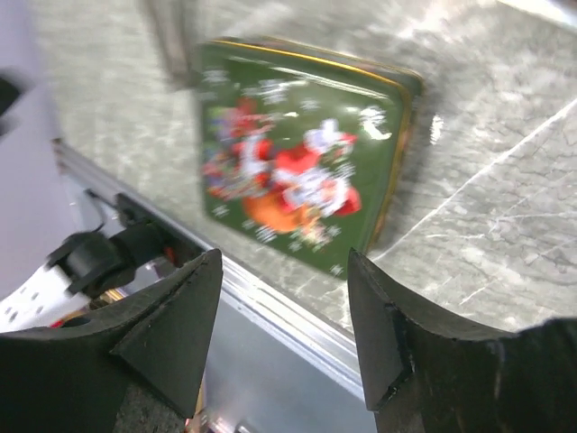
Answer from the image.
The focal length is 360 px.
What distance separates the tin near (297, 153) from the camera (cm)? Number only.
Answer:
26.7
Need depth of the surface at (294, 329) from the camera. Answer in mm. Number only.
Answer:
480
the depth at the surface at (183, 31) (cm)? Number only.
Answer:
36.5
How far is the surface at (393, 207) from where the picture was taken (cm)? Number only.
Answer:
31.5
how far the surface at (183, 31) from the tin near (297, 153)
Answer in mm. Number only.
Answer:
211
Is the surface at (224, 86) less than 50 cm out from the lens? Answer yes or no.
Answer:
yes
